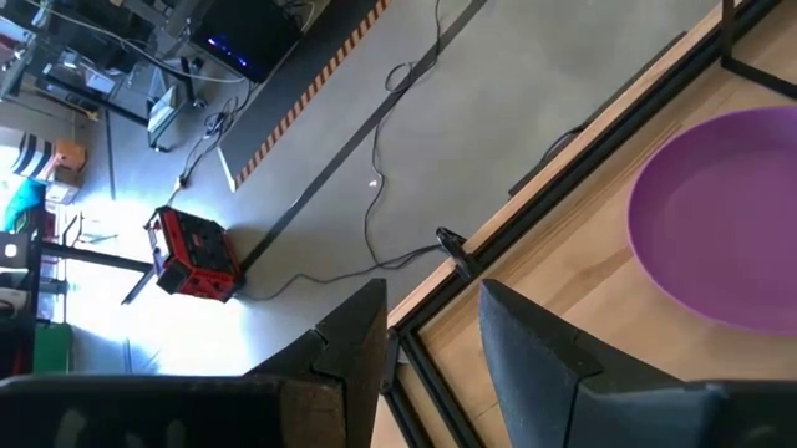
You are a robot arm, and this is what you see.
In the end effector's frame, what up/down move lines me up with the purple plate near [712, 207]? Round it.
Down 0.05 meters
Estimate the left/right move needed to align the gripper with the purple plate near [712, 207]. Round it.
Right 0.28 meters
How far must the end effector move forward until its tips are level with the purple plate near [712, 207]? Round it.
0.26 meters
